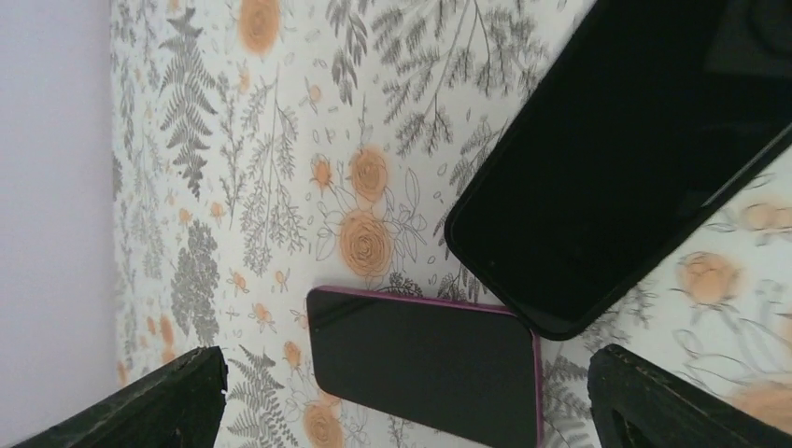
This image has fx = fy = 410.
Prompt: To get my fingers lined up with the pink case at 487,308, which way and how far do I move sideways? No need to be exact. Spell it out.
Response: Four centimetres right

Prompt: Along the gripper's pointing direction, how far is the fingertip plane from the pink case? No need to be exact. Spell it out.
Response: Nine centimetres

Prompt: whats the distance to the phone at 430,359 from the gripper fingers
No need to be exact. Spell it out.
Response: Twelve centimetres

